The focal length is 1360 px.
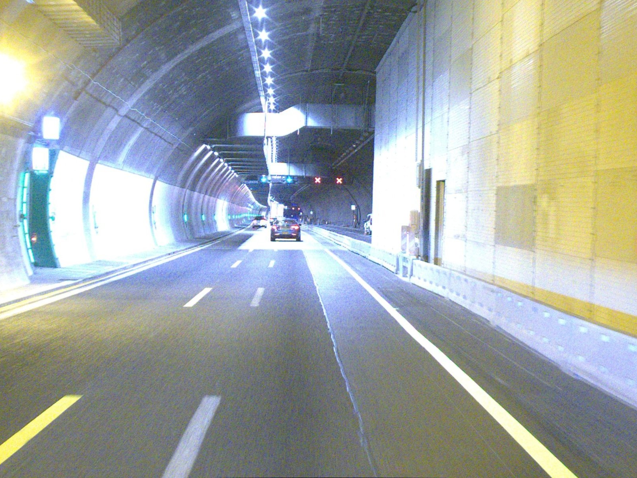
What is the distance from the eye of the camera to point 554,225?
19.6m

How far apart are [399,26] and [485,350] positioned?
32.0 metres

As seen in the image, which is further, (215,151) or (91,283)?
(215,151)

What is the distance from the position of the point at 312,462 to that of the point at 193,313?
13054 mm

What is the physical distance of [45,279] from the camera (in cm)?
2958

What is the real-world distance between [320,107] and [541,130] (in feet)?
149

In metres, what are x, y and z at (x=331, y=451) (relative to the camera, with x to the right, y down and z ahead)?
(0.08, 1.38, 8.92)

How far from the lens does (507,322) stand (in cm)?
1903

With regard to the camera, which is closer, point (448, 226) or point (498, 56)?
point (498, 56)

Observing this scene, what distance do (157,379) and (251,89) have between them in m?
48.0

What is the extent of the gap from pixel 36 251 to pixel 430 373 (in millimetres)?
19275

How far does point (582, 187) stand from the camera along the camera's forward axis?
58.4ft

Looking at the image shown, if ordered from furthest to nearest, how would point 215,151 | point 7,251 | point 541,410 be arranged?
1. point 215,151
2. point 7,251
3. point 541,410

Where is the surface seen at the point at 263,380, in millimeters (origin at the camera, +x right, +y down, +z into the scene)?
(-514, 1308, 12728)

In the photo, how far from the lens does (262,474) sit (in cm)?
809

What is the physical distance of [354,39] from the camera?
50.5 metres

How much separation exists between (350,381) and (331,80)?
54.2 metres

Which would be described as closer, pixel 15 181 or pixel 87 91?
pixel 15 181

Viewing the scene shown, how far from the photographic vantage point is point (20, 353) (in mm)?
15120

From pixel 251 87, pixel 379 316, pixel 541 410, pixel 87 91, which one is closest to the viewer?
pixel 541 410

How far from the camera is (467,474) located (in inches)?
321

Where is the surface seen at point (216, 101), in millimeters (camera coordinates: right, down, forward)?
(-4214, -5639, 56434)

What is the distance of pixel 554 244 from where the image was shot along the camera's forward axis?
19.7 m
